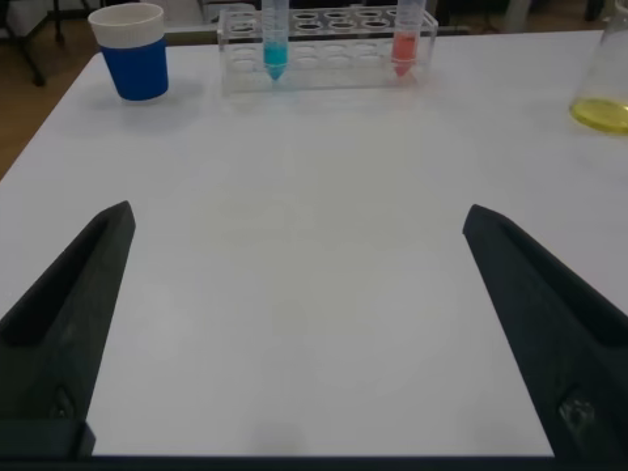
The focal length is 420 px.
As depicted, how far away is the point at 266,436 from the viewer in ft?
0.707

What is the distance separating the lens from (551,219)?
1.154 feet

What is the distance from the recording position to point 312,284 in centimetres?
28.9

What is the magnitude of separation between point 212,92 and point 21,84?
227.7 cm

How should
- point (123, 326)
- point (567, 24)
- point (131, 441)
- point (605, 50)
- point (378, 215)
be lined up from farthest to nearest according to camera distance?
point (567, 24), point (605, 50), point (378, 215), point (123, 326), point (131, 441)

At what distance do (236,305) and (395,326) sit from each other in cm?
10.2

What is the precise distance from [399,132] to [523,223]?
15.2 cm

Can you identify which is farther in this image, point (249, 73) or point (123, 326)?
point (249, 73)

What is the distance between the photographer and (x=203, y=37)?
1.931m

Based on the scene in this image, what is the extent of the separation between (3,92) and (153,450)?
8.394ft

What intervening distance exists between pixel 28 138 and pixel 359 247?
1.971m

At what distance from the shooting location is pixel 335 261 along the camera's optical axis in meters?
0.306

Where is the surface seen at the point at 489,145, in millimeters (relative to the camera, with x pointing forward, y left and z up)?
(427, -168, 86)

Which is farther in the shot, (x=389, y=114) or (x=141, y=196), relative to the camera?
(x=389, y=114)

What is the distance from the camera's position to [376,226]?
0.334 meters

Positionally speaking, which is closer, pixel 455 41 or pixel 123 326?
pixel 123 326

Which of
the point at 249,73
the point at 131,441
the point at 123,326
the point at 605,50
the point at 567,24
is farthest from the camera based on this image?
the point at 567,24

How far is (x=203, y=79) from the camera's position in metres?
0.517

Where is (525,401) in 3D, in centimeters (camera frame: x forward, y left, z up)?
(24.2, -11.3, -9.0)

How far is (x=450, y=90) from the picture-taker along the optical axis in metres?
0.512

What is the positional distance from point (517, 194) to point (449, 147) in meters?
0.080

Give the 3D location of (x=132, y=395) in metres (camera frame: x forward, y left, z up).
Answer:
(0.224, 0.101, -0.089)

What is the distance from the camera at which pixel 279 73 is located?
0.483 m
